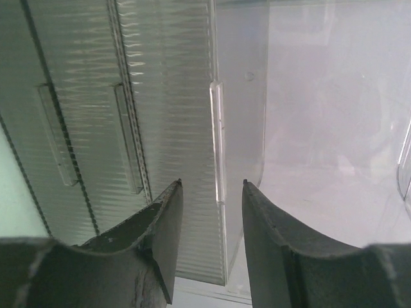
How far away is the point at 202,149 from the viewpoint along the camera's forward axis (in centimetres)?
15.6

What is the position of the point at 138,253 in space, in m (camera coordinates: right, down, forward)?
(-0.015, 0.022, 0.062)

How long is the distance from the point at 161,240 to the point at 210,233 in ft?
0.340

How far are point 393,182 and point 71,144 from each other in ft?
0.985

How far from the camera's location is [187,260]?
7.94 inches

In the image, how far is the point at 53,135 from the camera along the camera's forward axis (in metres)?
0.178

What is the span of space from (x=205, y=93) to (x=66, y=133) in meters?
0.095

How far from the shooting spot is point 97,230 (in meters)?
0.215

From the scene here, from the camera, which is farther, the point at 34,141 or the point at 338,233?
the point at 338,233

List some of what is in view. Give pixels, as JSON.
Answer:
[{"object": "clear drawer box", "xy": [134, 96]}]

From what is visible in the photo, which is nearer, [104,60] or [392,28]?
[104,60]

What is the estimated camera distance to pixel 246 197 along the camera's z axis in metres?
0.119

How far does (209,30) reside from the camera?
128mm

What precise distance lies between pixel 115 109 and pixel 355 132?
23.8 centimetres

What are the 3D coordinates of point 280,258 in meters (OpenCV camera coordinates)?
(0.017, 0.024, 0.062)

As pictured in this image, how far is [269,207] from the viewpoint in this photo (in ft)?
0.340

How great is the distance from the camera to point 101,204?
19.8 cm

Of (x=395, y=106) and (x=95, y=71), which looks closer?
(x=95, y=71)
